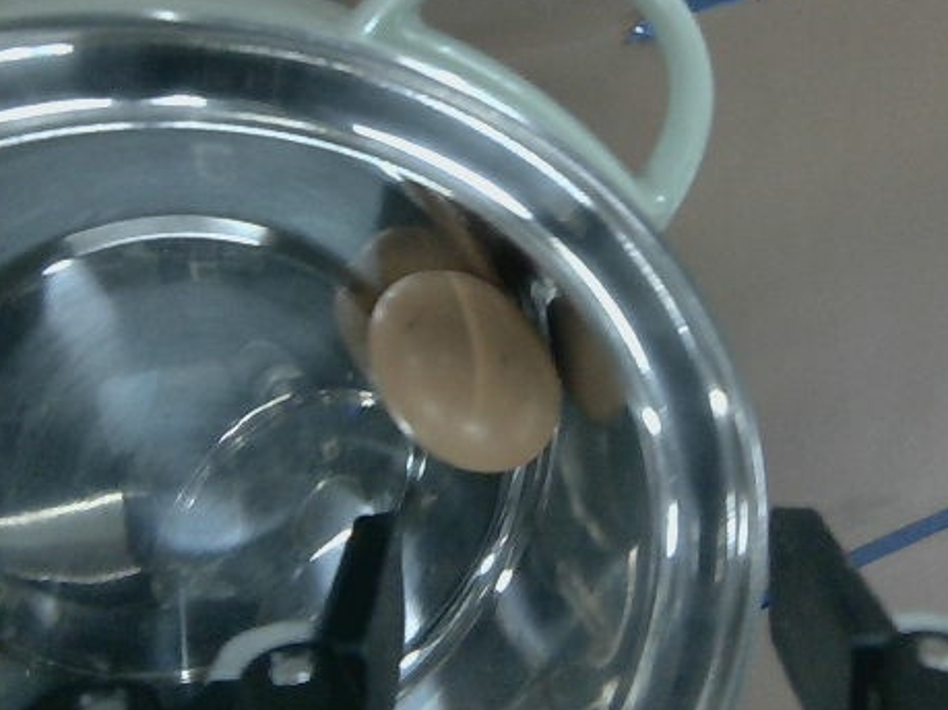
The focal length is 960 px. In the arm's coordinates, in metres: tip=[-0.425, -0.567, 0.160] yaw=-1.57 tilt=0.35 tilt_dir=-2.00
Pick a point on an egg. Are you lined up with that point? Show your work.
Egg: at (465, 374)
Going straight down, the gripper lands at: (444, 363)
Gap right in the picture ≈ 0.005 m
Gap up in the picture ≈ -0.003 m
Picture right, in the arm's axes = (cos(yaw), sin(yaw)) = (cos(-1.57), sin(-1.57)) = (0.001, -1.000)
Picture up, in the arm's axes = (-sin(yaw), cos(yaw)) = (1.000, 0.001)
Move = gap right * picture right + gap up * picture up = 0.005 * (0.001, -1.000) + (-0.003) * (1.000, 0.001) = (-0.003, -0.005) m
Target = tip + move = (-0.425, -0.567) + (-0.003, -0.005) = (-0.428, -0.572) m
Distance to move = sqrt((-0.003)^2 + (-0.005)^2) = 0.006 m
Lined up (within 0.02 m)? 0.006 < 0.02, so yes
